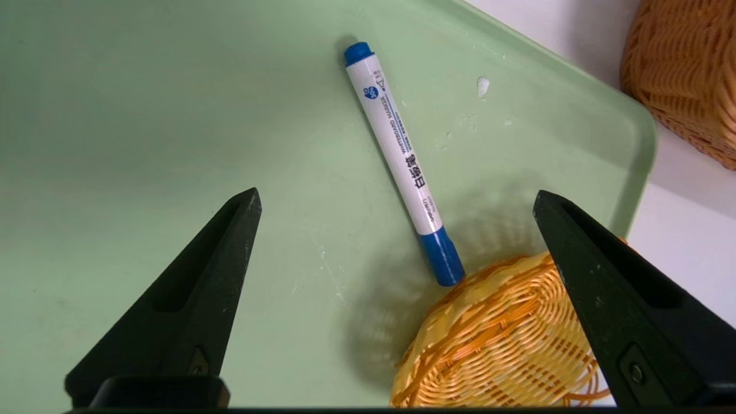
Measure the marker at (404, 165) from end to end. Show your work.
Real span ~ 14.4 cm
Edge pixels: (353, 44), (455, 283)
Span in pixels = sqrt((455 - 353)**2 + (283 - 44)**2) = 260 px
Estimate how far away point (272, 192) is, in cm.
18.9
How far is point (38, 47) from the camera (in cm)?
14.6
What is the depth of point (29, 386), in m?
0.166
